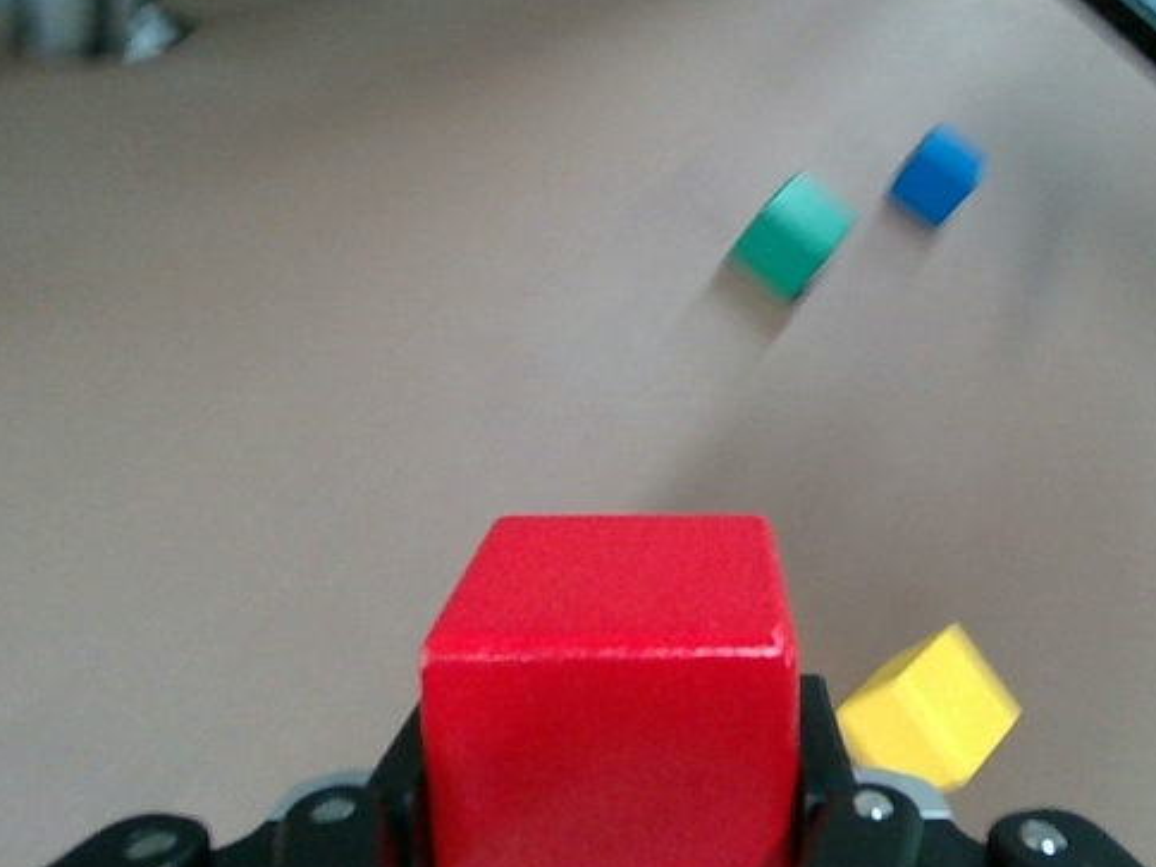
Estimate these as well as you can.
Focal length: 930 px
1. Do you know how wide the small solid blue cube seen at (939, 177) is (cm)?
Looks like 7.0 cm.
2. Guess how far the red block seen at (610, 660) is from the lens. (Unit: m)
0.117 m, roughly.
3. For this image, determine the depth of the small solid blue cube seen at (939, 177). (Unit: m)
Roughly 0.702 m from the viewpoint.
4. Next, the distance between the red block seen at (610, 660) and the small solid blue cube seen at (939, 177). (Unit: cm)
About 64.7 cm, straight-line.
